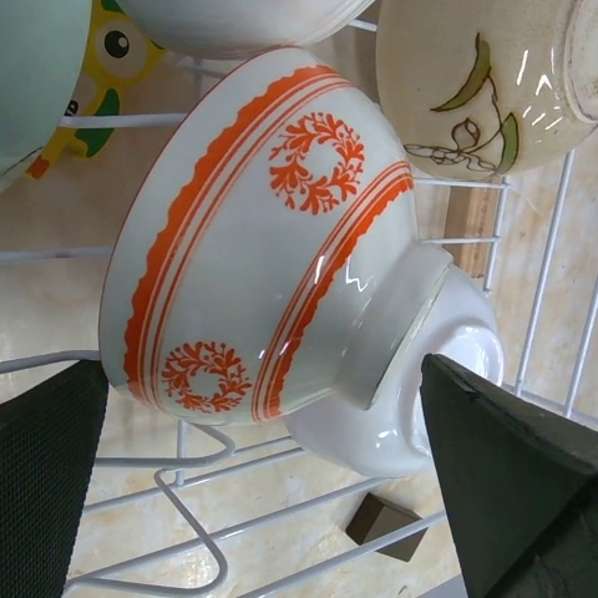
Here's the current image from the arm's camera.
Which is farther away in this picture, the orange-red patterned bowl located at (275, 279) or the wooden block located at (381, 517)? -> The wooden block
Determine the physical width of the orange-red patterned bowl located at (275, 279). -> 70 millimetres
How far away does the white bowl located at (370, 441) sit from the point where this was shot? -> 211 millimetres
